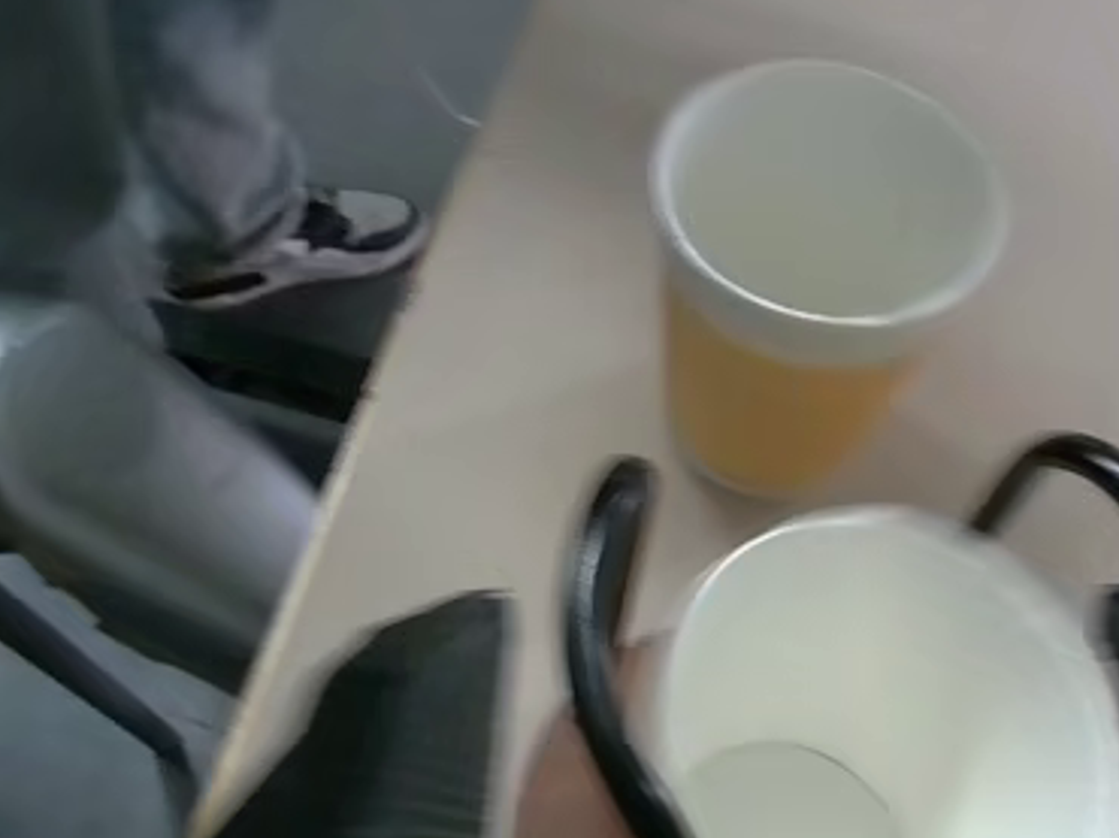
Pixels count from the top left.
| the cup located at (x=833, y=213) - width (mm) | 68 |
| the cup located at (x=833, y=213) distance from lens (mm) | 284 |
